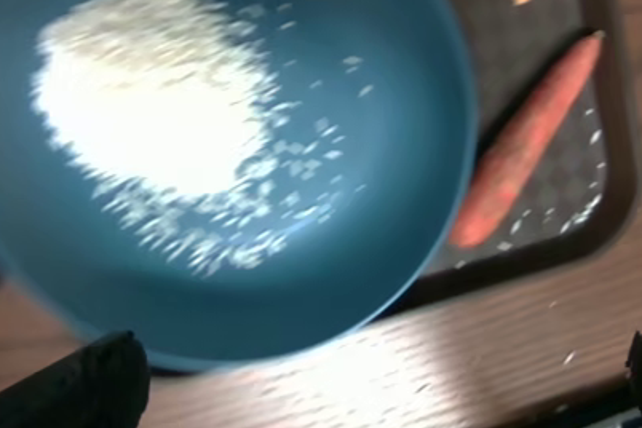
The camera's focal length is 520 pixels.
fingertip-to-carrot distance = 0.185m
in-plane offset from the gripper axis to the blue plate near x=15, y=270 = Left 0.141m, down 0.047m
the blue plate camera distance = 0.196m
